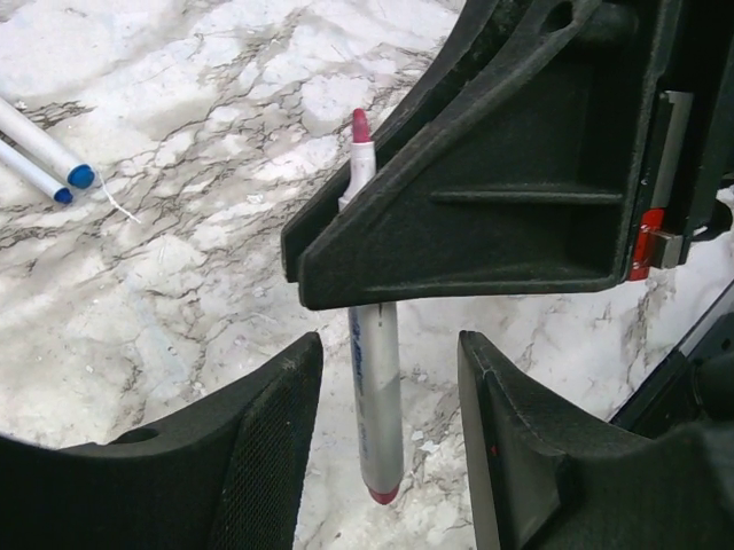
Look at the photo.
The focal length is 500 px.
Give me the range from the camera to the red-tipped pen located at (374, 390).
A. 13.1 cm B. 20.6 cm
A. 13.1 cm
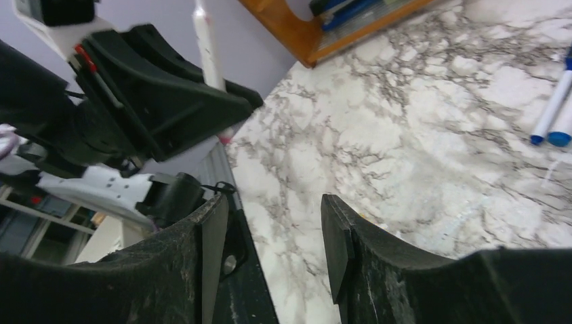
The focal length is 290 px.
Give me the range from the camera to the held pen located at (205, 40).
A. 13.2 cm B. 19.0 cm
B. 19.0 cm
